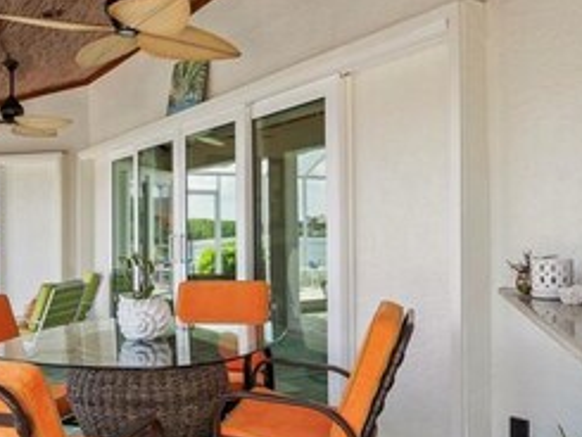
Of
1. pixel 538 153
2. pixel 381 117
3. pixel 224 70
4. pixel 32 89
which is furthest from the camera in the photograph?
pixel 32 89

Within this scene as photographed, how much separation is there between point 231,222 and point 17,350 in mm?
2593

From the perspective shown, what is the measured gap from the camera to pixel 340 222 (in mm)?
3732

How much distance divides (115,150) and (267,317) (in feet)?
13.8

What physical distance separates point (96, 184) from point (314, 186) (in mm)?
4921

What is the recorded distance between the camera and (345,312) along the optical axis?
146 inches

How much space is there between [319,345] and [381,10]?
205 centimetres

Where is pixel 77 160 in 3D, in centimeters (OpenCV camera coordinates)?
(-293, -79, 828)

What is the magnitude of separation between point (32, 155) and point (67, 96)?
3.36 feet

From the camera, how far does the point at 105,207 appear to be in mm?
7822

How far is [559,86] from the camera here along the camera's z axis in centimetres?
269

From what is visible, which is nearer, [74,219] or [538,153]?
[538,153]

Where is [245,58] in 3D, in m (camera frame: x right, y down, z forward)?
(-0.36, -1.19, 4.68)

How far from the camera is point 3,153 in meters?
8.53

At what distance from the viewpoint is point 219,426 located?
244cm

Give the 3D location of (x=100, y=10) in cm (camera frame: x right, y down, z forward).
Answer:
(-153, -165, 489)

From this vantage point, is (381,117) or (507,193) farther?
(381,117)

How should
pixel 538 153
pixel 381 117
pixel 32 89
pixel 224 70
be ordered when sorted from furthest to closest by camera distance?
1. pixel 32 89
2. pixel 224 70
3. pixel 381 117
4. pixel 538 153

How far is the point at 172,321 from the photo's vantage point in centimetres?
309

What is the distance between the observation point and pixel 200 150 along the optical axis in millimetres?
5384

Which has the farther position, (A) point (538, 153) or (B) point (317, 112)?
(B) point (317, 112)

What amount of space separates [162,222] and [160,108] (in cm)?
114

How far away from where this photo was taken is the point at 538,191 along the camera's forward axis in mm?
2778
